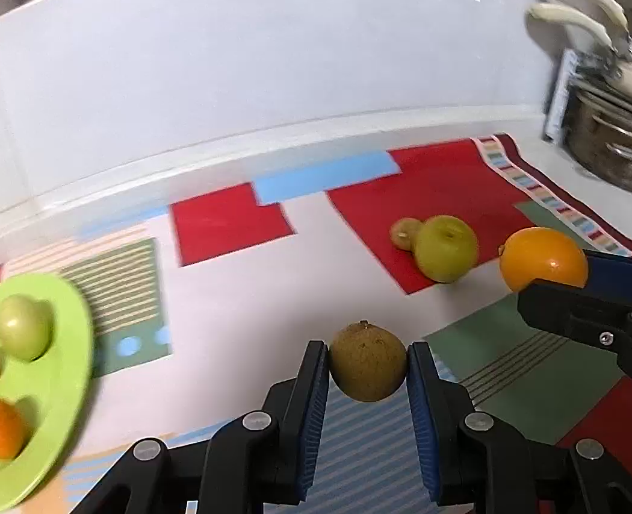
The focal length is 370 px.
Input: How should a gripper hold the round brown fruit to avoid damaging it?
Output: It should squeeze gently, with just enough force to keep the fruit from slipping.
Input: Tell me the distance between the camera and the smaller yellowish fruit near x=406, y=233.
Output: 11.6 in from the camera.
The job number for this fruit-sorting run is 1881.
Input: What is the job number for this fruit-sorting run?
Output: The job number is 1881.
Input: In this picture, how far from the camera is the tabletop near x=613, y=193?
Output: It's 15.5 in away.
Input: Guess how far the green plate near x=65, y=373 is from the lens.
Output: Roughly 8.0 in from the viewpoint.
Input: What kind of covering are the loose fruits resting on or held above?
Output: It is a colourful patchwork-style covering with red, white, green and blue areas and some stripes.
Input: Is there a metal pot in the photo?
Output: Yes, there is a metal pot near the right edge.
